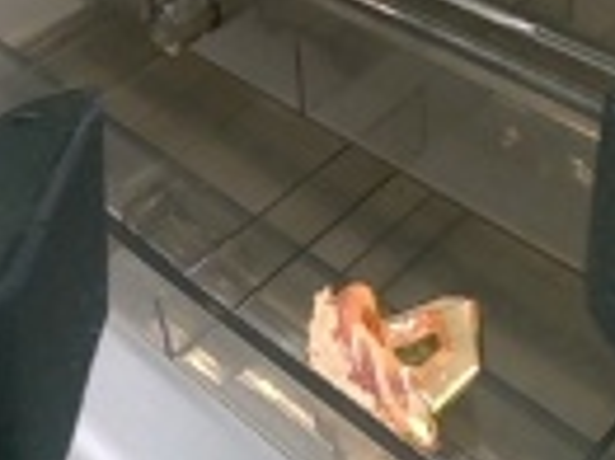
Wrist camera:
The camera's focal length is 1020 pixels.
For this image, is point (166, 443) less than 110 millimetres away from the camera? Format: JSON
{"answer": false}
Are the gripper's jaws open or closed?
The jaws are open, with one at the left edge and one at the right edge.
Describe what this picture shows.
A blurry view between two dark gripper jaws shows clear, glassy panels with a pink and cream item, possibly food or its packaging, near the bottom.
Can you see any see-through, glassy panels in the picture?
Yes, there are clear, glassy panels across the scene.
